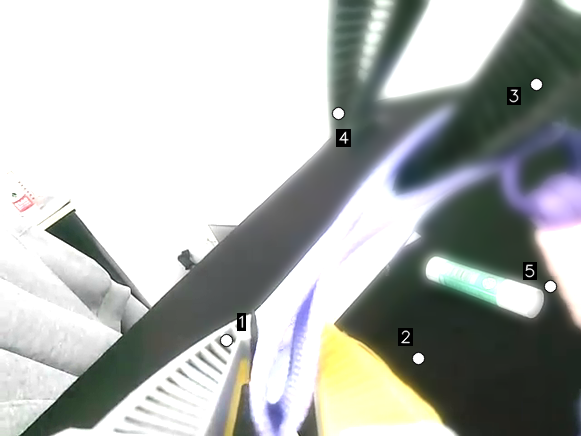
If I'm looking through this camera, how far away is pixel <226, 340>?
About 10.5 cm

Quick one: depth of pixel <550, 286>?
About 29.4 cm

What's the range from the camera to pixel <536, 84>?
About 10.2 cm

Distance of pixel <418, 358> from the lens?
About 29.6 cm

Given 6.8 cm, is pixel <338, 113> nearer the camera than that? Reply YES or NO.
NO

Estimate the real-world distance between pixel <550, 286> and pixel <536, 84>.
About 24.6 cm

